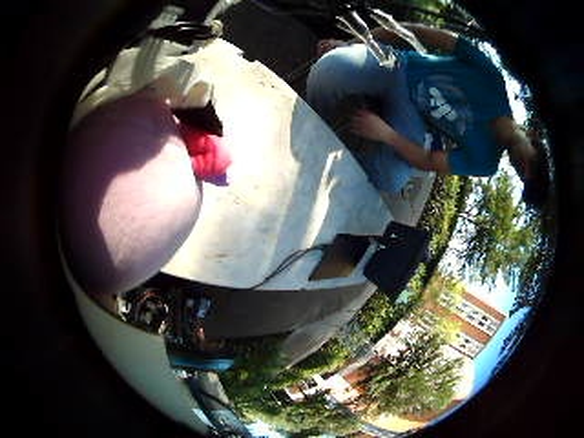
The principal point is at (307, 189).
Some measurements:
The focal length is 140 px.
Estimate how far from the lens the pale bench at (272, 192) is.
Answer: ~34.7 cm
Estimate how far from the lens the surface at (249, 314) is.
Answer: ~112.2 cm
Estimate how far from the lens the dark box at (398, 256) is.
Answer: ~69.1 cm
